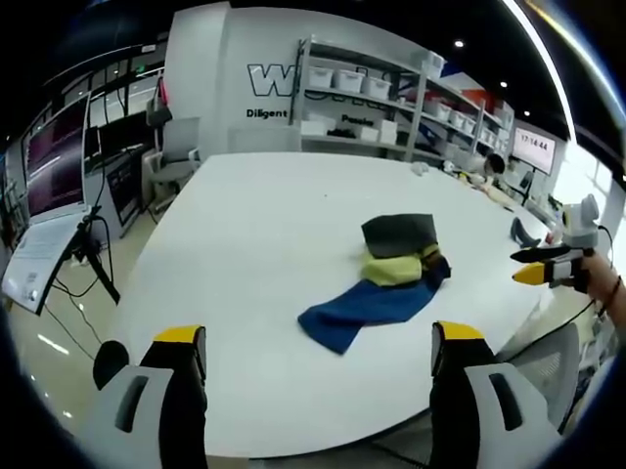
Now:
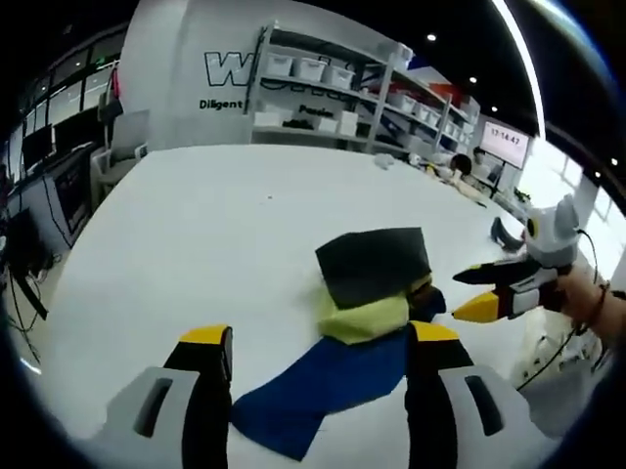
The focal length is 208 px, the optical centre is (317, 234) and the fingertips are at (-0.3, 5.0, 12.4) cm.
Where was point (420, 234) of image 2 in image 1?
[431, 218]
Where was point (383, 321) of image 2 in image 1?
[404, 272]
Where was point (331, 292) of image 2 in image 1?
[369, 249]
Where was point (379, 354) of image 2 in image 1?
[401, 294]
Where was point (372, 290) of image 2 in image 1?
[396, 250]
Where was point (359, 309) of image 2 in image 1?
[387, 260]
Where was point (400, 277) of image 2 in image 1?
[415, 243]
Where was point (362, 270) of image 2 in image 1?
[390, 237]
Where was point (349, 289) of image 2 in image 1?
[381, 248]
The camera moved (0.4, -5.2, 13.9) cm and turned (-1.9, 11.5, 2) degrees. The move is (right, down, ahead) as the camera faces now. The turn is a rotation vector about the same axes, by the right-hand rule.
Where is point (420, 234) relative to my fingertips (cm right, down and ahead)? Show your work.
Match in image 1: (431, 218)
Lens distortion: too large to triangulate
Estimated depth ≈ 26.5 cm
Right of the camera ≈ 14.2 cm
Down from the camera ≈ -0.1 cm
Offset = (right, down, depth) - fingertips = (14.2, -0.1, 26.5) - (-0.3, 5.0, 12.4) = (14.5, -5.1, 14.1) cm
Between the fingers? no
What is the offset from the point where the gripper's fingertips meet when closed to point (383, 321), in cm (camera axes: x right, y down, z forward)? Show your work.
Match in image 1: (404, 272)
Lens distortion: too large to triangulate
Estimated depth ≈ 21.5 cm
Right of the camera ≈ 7.6 cm
Down from the camera ≈ 10.0 cm
Offset = (right, down, depth) - fingertips = (7.6, 10.0, 21.5) - (-0.3, 5.0, 12.4) = (7.9, 5.0, 9.1) cm
Between the fingers? no
